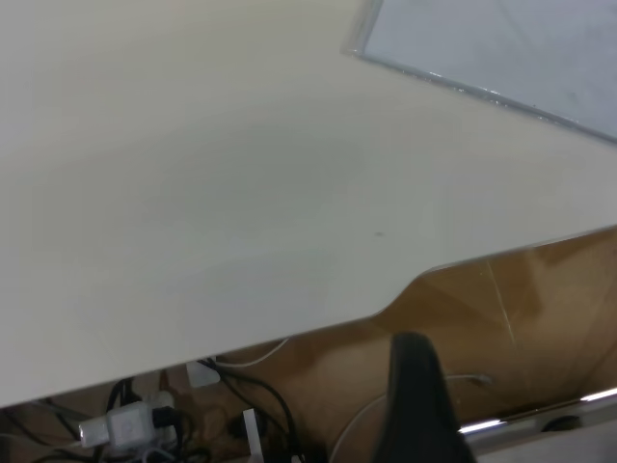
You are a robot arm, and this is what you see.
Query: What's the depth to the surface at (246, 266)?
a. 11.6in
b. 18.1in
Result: b.
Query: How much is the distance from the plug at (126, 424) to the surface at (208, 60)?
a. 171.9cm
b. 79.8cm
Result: b.
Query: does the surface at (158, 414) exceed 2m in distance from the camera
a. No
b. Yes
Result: a.
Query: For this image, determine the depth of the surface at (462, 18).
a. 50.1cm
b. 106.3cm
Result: a.
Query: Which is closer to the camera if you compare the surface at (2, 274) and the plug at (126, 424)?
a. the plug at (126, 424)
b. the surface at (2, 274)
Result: b.
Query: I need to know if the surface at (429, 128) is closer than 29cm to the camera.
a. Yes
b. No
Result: b.
